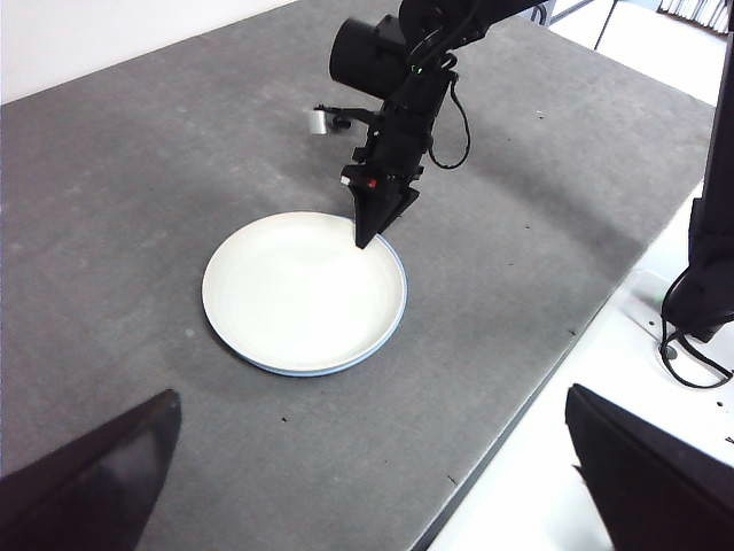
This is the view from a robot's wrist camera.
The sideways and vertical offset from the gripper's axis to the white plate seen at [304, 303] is 0.077 m to the left and 0.151 m down.
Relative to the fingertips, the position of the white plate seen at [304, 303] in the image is higher.
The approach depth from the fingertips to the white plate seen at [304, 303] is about 0.404 m.
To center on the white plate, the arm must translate left.
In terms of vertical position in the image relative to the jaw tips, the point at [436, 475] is further down.
